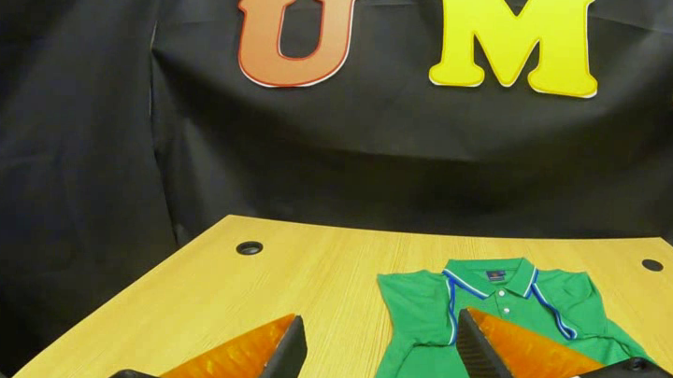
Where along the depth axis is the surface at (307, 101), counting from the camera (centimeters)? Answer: The depth is 60.6 centimeters.
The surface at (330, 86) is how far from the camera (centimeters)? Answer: Its depth is about 58.7 centimeters.
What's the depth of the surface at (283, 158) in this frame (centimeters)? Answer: Looks like 67.1 centimeters.
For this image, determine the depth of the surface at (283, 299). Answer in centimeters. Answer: Somewhere near 42.3 centimeters.
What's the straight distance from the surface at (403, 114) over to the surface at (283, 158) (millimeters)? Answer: ~286 millimeters
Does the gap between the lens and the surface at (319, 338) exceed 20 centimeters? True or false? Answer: True
